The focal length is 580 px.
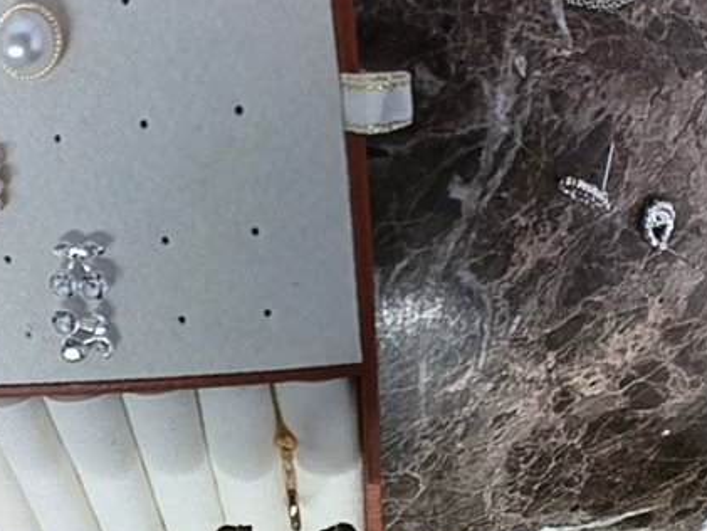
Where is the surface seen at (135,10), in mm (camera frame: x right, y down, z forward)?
(-31, -37, 73)

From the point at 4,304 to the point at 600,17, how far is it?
0.126 m

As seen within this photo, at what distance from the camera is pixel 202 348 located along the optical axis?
3.71 inches

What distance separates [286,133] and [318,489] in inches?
2.83

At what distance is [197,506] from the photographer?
11.1 cm

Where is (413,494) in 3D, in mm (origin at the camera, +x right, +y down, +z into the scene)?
(17, 60, 143)

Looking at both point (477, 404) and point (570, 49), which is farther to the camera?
point (477, 404)

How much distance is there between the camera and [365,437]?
10.8 centimetres

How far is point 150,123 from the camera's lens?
79 millimetres

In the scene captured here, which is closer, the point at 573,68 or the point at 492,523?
the point at 573,68

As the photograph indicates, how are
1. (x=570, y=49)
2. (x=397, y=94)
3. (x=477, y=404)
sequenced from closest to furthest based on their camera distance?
(x=397, y=94), (x=570, y=49), (x=477, y=404)

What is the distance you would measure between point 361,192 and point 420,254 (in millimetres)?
34

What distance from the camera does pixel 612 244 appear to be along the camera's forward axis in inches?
4.78

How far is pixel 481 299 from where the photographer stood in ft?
0.403

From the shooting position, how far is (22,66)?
71 millimetres

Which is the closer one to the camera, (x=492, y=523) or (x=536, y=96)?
(x=536, y=96)

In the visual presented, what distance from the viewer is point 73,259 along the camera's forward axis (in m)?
0.085

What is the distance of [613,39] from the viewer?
0.342 ft

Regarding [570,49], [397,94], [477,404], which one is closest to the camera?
[397,94]

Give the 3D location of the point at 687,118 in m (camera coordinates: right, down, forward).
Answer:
(0.076, -0.032, 0.112)

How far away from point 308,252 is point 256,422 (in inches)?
1.42
